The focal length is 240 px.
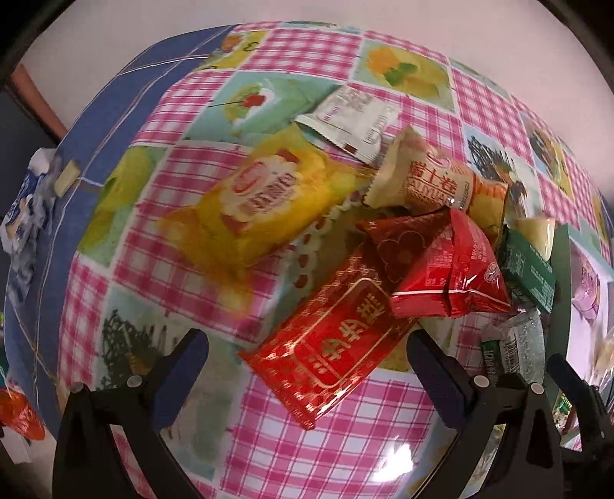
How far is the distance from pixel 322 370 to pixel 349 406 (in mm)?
34

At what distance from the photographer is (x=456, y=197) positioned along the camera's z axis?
0.368ft

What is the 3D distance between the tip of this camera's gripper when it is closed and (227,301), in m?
0.047

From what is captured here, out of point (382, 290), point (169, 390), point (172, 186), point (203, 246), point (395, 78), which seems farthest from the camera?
point (395, 78)

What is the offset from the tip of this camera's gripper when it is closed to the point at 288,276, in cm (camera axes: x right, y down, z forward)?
(-1.0, -2.7, 0.5)

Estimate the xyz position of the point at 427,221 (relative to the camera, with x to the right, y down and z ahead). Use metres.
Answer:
(0.056, -0.020, 0.097)

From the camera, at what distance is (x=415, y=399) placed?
11.7 centimetres

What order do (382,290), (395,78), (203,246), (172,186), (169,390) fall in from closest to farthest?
(169,390), (203,246), (382,290), (172,186), (395,78)

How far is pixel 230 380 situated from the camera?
0.394 ft

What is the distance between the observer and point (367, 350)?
11.5 centimetres

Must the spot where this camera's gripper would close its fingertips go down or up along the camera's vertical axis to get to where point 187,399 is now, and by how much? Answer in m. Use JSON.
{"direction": "down", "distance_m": 0.050}

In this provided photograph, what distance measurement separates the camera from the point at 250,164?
10.5cm

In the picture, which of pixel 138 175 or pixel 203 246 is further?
pixel 138 175

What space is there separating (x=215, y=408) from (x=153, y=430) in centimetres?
8.3

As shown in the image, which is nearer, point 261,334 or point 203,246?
point 203,246

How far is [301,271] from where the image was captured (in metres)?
0.136

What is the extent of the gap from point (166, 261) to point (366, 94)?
0.195m

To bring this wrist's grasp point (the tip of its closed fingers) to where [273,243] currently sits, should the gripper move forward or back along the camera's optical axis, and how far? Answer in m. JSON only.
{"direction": "back", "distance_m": 0.019}

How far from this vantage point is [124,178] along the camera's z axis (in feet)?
0.501

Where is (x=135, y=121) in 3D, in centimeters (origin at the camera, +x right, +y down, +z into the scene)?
(-18.8, -15.7, 17.3)

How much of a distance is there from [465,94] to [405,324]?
0.908 ft

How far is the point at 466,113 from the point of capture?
0.560ft

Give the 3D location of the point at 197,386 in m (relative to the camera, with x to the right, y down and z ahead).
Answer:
(-0.066, 0.075, 0.118)

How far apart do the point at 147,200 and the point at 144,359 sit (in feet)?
0.380

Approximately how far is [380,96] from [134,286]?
26.0cm

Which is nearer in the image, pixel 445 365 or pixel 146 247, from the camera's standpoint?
pixel 445 365

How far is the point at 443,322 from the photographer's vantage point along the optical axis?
12.8cm
